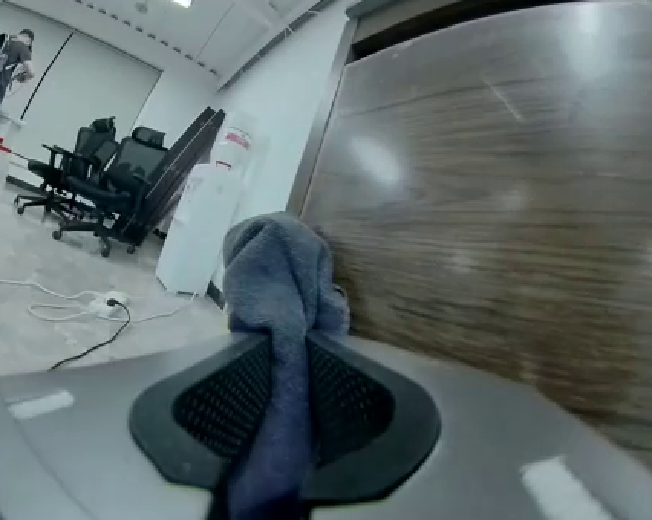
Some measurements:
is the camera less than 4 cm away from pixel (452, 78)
nope
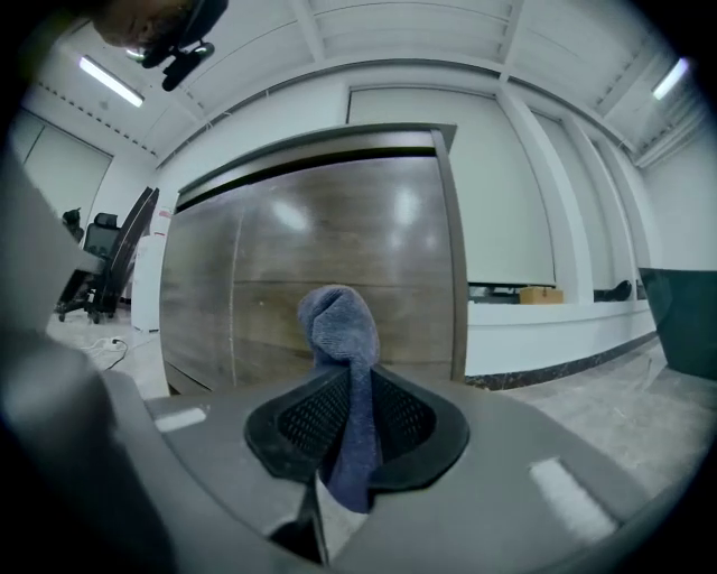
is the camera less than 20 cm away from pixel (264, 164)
nope
